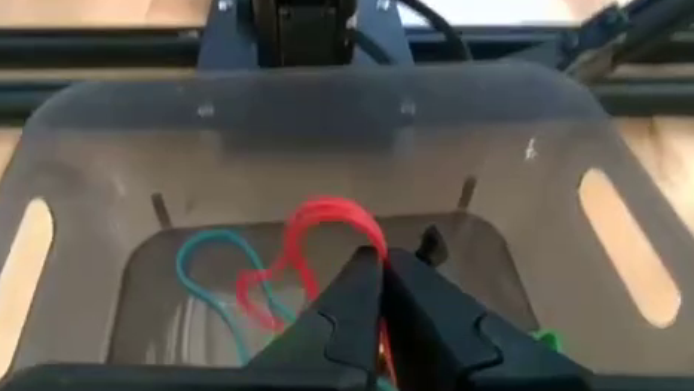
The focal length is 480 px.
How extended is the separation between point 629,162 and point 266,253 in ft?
0.47

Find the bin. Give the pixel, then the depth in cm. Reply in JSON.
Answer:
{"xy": [39, 149], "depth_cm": 15.1}

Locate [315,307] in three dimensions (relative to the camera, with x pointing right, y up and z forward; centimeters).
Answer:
(-0.5, -1.7, 7.5)

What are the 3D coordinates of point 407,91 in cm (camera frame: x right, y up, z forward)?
(2.3, 3.9, 18.0)

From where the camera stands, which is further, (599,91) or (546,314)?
(599,91)

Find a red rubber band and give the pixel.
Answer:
(323, 243)

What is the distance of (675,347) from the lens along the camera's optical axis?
13.7 centimetres

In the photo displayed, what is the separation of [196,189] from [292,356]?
0.536 ft

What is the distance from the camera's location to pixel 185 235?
0.721 ft

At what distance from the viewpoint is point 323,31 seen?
0.765 feet

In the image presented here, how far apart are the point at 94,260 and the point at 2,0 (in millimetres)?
269

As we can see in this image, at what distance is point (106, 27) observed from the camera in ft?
0.95

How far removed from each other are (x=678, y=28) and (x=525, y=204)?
0.401ft

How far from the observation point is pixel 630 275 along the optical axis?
0.17 metres

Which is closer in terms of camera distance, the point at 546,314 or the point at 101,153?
the point at 101,153

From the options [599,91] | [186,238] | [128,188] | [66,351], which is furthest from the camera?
[599,91]

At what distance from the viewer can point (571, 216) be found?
7.36 inches

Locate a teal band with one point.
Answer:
(208,269)

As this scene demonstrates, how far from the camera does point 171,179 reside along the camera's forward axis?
20.2cm

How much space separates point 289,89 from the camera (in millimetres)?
175
